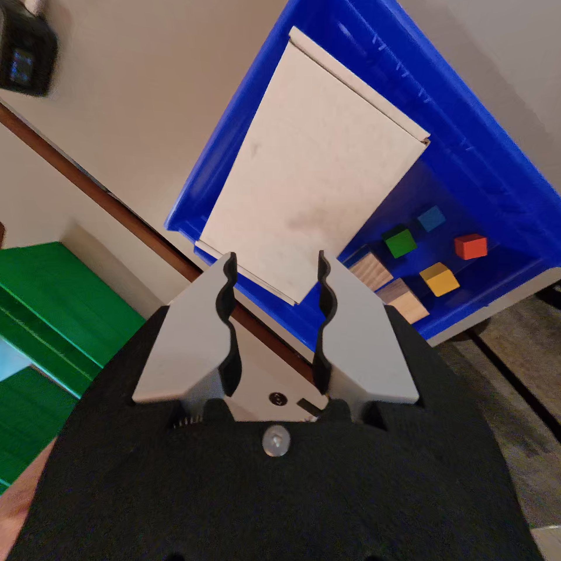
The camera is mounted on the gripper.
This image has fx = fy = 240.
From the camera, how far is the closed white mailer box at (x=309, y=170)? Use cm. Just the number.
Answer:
16.5
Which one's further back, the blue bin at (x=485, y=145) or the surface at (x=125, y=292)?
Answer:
surface at (x=125, y=292)
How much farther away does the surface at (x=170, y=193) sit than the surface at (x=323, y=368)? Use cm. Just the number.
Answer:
23.4
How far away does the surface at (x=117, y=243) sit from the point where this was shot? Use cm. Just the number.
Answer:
34.7
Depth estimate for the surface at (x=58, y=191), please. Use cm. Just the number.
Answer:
32.9
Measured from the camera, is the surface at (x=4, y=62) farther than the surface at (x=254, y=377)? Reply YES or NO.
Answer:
NO
